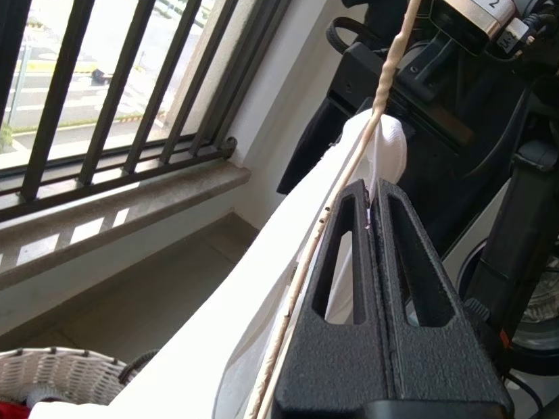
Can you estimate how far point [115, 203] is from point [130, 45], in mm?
381
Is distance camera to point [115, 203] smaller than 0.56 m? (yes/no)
no
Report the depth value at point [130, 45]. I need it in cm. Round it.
83
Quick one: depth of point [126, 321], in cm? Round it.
120
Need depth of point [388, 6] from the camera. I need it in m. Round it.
0.75
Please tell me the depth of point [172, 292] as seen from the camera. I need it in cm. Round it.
136
